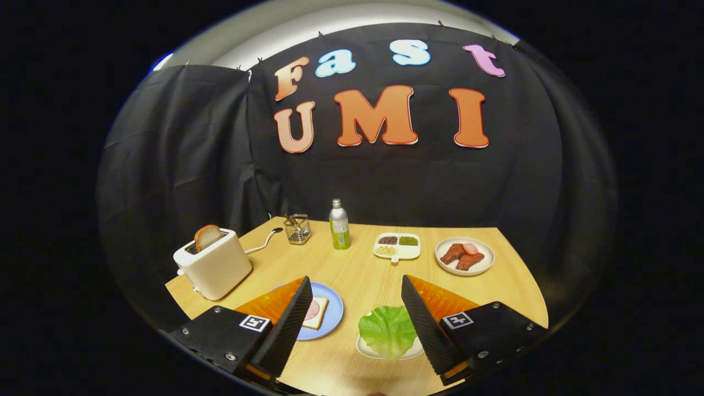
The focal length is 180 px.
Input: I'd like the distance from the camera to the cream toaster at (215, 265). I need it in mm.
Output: 334 millimetres
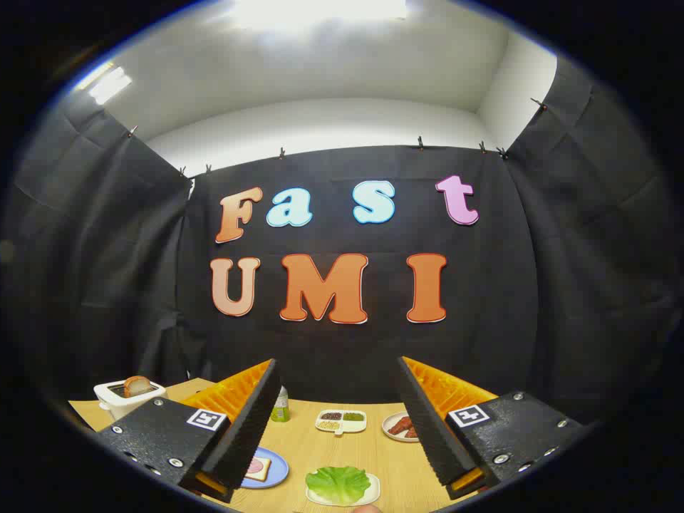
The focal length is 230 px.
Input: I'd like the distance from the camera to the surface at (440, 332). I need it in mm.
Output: 820 millimetres
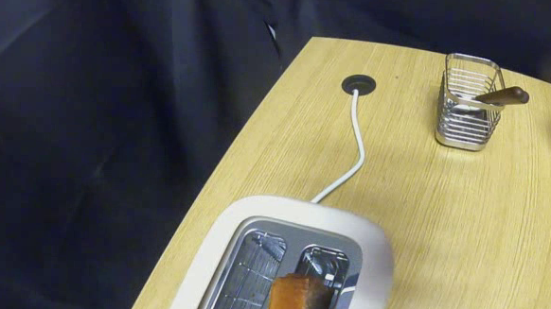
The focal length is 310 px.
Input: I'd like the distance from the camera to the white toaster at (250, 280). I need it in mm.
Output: 184 millimetres
